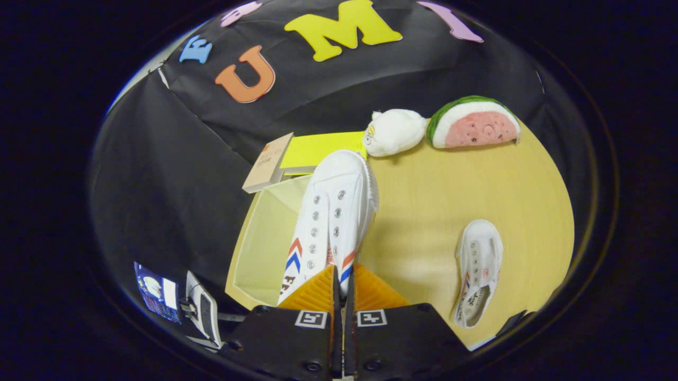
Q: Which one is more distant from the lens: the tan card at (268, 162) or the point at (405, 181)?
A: the tan card at (268, 162)
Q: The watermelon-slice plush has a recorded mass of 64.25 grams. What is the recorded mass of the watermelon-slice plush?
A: The recorded mass of the watermelon-slice plush is 64.25 grams.
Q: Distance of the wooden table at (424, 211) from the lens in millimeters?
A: 345mm
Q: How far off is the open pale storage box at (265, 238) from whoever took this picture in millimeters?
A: 355mm
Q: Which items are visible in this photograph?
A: The photograph shows a pair of white shoes, an open pale box, a small tan box, a yellow object, a white plush toy, a watermelon-slice plush, colourful letters and a gripper on or around a wooden table.
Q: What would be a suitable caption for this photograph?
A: Robotic gripper handling a white shoe
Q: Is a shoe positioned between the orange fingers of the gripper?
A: Yes, it is.
